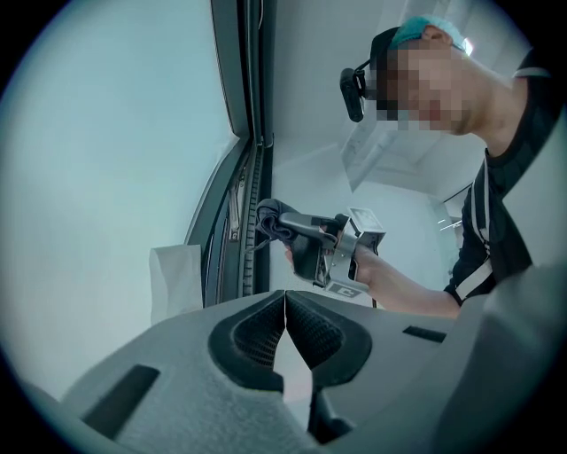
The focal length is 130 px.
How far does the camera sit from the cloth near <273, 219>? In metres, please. 0.235 metres.
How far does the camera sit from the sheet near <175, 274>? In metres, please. 0.180 metres.
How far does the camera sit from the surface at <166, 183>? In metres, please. 0.178 metres.
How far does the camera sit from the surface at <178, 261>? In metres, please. 0.190 metres.
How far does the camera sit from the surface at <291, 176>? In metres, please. 0.404 metres.
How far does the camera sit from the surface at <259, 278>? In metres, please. 0.270 metres.
